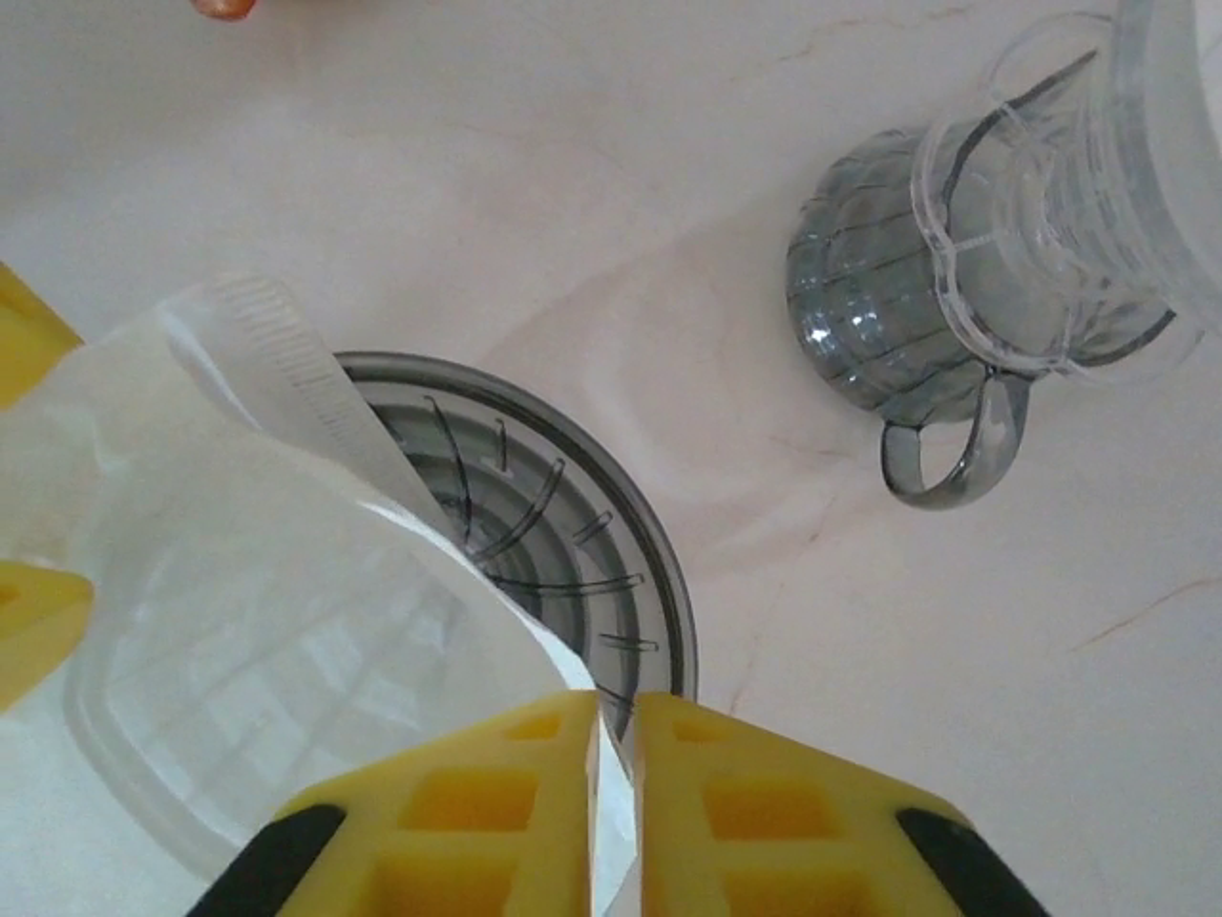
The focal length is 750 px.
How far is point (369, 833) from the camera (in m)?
0.060
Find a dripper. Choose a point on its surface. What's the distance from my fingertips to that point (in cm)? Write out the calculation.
Where the fingertips would meet: at (618, 727), depth ≈ 9.4 cm
Dripper: at (552, 537), depth ≈ 14.9 cm
Forward = object depth - fingertip depth = 14.9 - 9.4 = 5.5 cm
Right of the fingertips ≈ -1.2 cm
Down from the fingertips ≈ -1.8 cm
Total distance = √(forward² + right² + down²) = √(5.5² + (-1.2)² + (-1.8)²) = 5.9 cm
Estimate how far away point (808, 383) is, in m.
0.297
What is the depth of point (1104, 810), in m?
0.319
